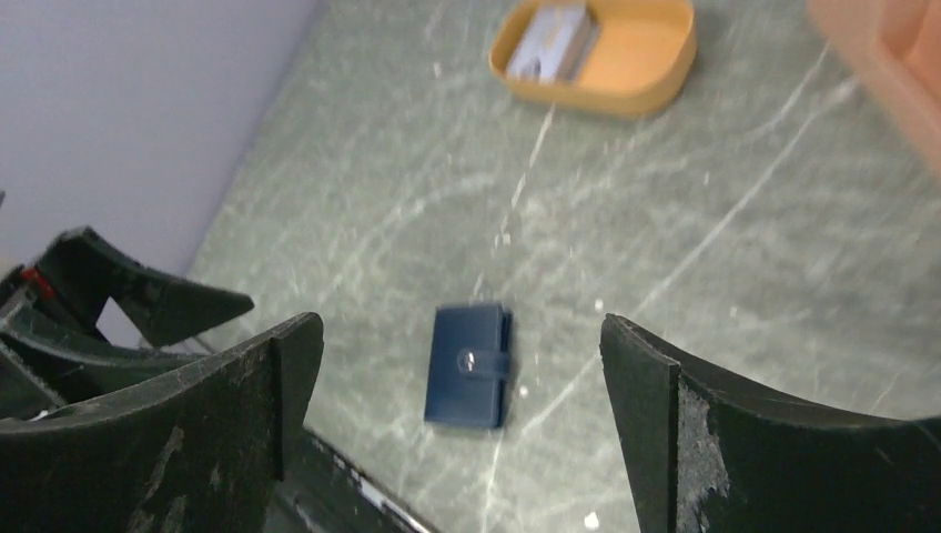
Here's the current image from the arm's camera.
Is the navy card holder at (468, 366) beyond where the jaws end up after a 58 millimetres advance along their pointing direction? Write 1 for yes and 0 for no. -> 1
